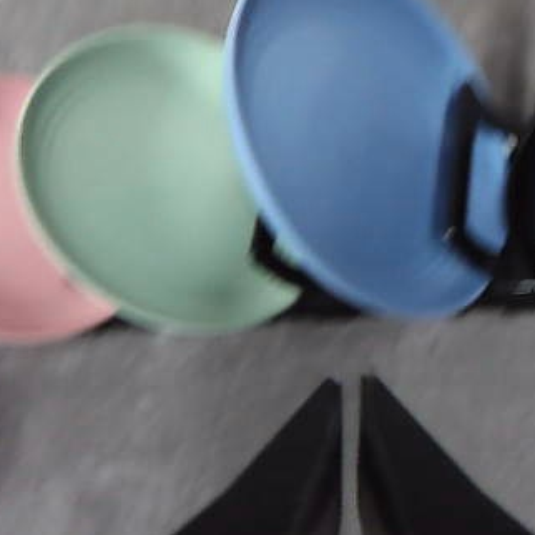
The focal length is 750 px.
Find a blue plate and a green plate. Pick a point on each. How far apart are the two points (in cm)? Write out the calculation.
Blue plate: at (346, 68), depth ≈ 39.7 cm
Green plate: at (140, 201), depth ≈ 45.0 cm
Offset across the image ≈ 14.2 cm
Depth offset = 45.0 - 39.7 = 5.3 cm
Total distance = √(offset across the image² + depth offset²) = √(14.2² + 5.3²) = 15.2 cm
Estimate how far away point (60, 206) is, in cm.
40.8
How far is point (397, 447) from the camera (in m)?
0.095
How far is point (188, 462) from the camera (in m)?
0.459
